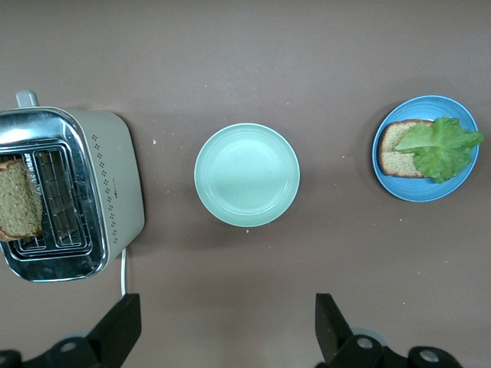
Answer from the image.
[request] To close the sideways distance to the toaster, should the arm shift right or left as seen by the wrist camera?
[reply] Left.
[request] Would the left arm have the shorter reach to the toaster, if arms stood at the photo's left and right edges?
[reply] Yes.
